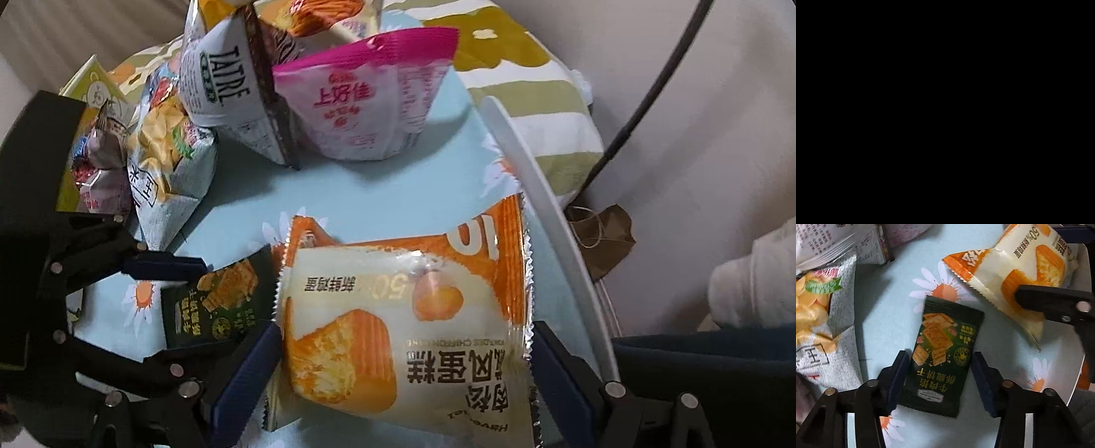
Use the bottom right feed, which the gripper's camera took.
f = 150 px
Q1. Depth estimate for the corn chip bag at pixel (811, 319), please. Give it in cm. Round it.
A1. 8 centimeters.

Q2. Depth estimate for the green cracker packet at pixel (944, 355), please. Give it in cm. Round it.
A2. 11 centimeters.

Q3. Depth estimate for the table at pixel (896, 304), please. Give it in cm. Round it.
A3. 13 centimeters.

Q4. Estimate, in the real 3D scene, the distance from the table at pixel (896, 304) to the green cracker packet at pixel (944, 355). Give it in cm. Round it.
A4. 6 centimeters.

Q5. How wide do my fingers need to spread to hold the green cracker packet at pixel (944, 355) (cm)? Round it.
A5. 5 centimeters.

